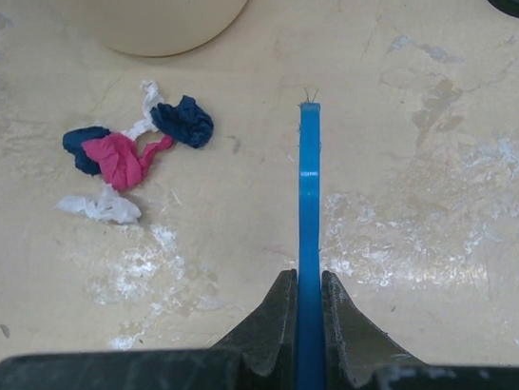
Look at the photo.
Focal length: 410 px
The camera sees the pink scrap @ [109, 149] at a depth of 0.368 m.
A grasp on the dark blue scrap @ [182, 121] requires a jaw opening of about 0.053 m.
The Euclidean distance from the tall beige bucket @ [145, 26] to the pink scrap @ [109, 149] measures 0.144 m.
